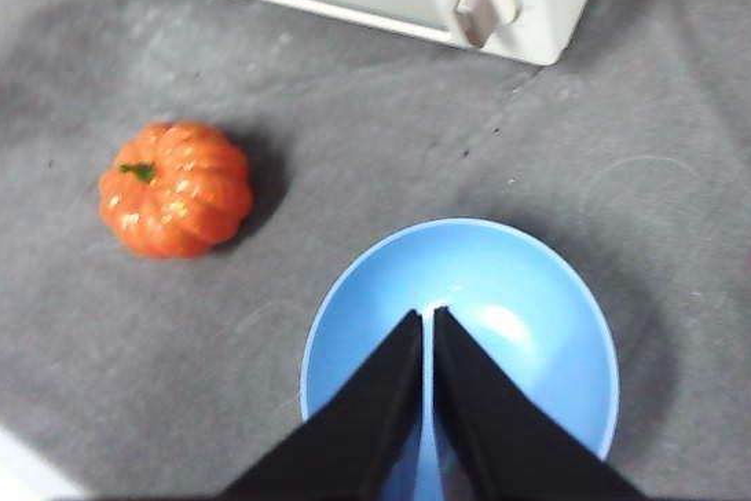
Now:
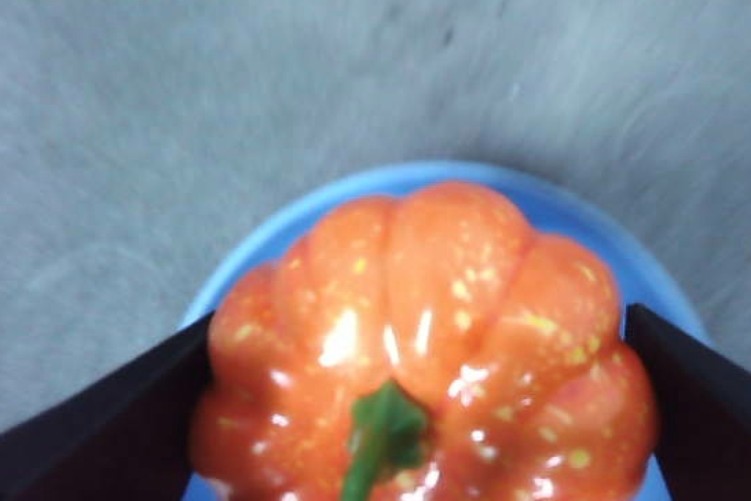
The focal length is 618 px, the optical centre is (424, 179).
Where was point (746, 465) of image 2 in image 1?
on the gripper
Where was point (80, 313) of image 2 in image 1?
[265, 343]
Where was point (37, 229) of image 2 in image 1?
[241, 296]
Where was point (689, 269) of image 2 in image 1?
[635, 280]
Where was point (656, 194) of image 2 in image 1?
[608, 234]
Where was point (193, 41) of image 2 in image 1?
[320, 178]
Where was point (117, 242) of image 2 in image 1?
[284, 300]
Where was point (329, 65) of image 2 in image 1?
[397, 180]
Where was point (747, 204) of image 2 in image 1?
[671, 233]
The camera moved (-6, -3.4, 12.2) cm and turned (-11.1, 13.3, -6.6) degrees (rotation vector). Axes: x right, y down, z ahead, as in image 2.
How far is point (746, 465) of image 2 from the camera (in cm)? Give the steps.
Match in image 1: it moves with the camera, so can't triangulate
Depth by eye ≈ 8.2 cm
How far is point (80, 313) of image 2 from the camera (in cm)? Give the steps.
Match in image 1: (265, 343)
Lens distortion: small
Without the rotation = (265, 343) rotated by (11.1, -13.3, 6.6) degrees = (94, 200)
Shift in y = 200 - 313 = -113 px
Pixels from centre = 200 - 179 = 21 px
Depth = (focal length × move down - pixels from centre × move ahead) / shift = (618 × (-3.4) - 21 × 12.2) / (-113) = (-2101.2 - 256.2) / (-113) = -2357.4 / (-113) = 20.9 cm
